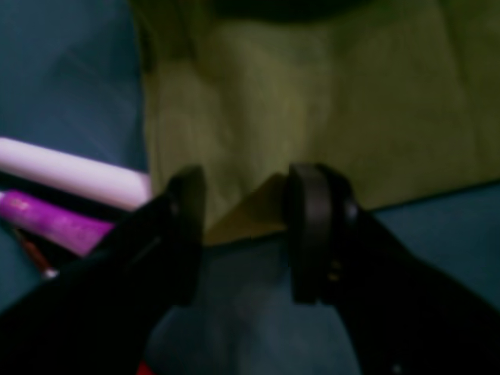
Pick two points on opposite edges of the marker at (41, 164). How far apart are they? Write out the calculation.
Actual size ≈ 1.6 cm
Endpoints: (37, 182), (46, 148)
Size in pixels = √((46 - 37)² + (182 - 148)²) = 35 px
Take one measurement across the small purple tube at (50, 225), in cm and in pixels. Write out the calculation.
Actual size ≈ 1.5 cm
Endpoints: (46, 238), (57, 206)
Size in pixels = √((57 - 46)² + (238 - 206)²) = 34 px
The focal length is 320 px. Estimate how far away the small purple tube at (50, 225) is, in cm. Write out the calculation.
Depth = focal length · actual size / size in pixels = 320 · 1.5 / 34 = 14.1 cm
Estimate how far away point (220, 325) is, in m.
0.136
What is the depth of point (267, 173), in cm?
11.2
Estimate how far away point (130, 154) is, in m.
0.149
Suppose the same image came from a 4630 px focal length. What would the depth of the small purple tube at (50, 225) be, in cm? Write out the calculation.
Depth = focal length · actual size / size in pixels = 4630 · 1.5 / 34 = 204.3 cm
